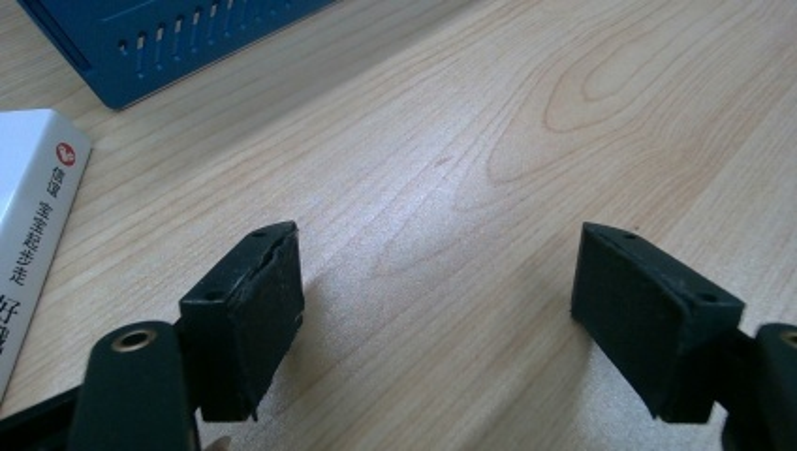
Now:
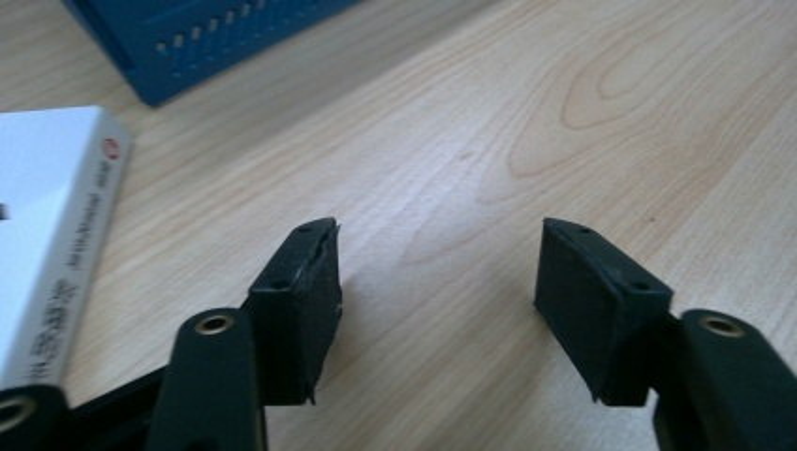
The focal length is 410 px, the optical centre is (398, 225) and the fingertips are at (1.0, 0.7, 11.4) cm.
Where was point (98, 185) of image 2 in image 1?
[50, 193]
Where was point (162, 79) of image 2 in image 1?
[124, 81]
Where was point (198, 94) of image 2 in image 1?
[164, 97]
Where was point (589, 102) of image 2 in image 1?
[572, 104]
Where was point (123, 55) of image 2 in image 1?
[80, 55]
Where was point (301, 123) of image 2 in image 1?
[272, 126]
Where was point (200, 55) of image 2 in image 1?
[165, 56]
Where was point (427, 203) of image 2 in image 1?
[401, 211]
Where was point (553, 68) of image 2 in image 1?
[536, 69]
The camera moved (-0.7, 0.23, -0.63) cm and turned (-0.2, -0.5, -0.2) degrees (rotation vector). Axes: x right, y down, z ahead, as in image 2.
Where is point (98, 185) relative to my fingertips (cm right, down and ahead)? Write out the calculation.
In image 1: (50, 193)
Lens distortion: small
Corrected for the turn = (50, 193) rotated by (0.2, 0.5, 0.2) degrees = (56, 191)
Shift in x = 56 - 98 = -42 px
Pixels from centre = 56 - 398 = -342 px
Depth = (focal length * move right - pixels from centre * move ahead) / shift = (410 * (-0.7) - (-342) * (-0.63)) / (-42) = (-287 - 215.46) / (-42) = -502.46 / (-42) = 12.0 cm
Right of the camera = (x - centre x) * depth / focal length = (98 - 398) * 12.0 / 410 = -8.8 cm
Down from the camera = (y - centre y) * depth / focal length = (185 - 225) * 12.0 / 410 = -1.2 cm
From the fingertips = (right, down, depth) - fingertips = (-8.8, -1.2, 12.0) - (1.0, 0.7, 11.4) = (-9.8, -1.9, 0.6) cm
Is that point where the fingertips would close? no
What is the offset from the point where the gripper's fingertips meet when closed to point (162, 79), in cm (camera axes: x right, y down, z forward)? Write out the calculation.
In image 1: (124, 81)
Lens distortion: small
Corrected for the turn = (124, 81) rotated by (0.2, 0.5, 0.2) degrees = (129, 79)
Shift in x = 129 - 162 = -33 px
Pixels from centre = 129 - 398 = -269 px
Depth = (focal length * move right - pixels from centre * move ahead) / shift = (410 * (-0.7) - (-269) * (-0.63)) / (-33) = (-287 - 169.47) / (-33) = -456.47 / (-33) = 13.8 cm
Right of the camera = (x - centre x) * depth / focal length = (162 - 398) * 13.8 / 410 = -7.9 cm
Down from the camera = (y - centre y) * depth / focal length = (79 - 225) * 13.8 / 410 = -4.9 cm
From the fingertips = (right, down, depth) - fingertips = (-7.9, -4.9, 13.8) - (1.0, 0.7, 11.4) = (-8.9, -5.6, 2.4) cm
Is that point where the fingertips would close? no
